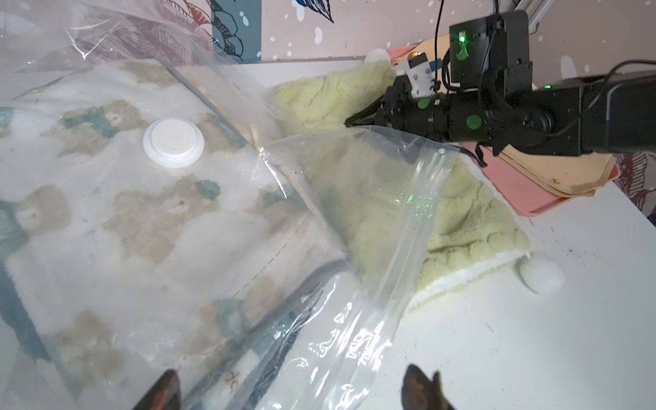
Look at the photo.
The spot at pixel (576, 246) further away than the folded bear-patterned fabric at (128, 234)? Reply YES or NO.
YES
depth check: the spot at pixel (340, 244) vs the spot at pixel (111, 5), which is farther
spot at pixel (111, 5)
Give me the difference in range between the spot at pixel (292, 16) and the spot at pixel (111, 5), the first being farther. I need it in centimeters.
13.4
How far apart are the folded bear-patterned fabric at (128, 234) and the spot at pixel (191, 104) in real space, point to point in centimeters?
16.3
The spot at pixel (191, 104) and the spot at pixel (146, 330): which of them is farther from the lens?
spot at pixel (191, 104)
